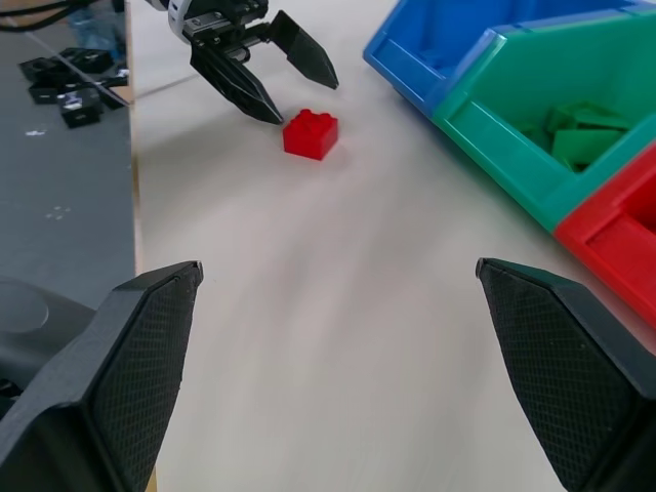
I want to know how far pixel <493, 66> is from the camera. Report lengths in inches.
9.9 inches
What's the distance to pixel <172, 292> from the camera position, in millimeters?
83 millimeters
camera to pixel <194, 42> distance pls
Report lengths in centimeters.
29.2 centimeters
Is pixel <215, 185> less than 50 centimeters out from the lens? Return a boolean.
true
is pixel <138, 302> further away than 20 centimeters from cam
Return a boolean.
false
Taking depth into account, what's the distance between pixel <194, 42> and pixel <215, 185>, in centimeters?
10.9 centimeters
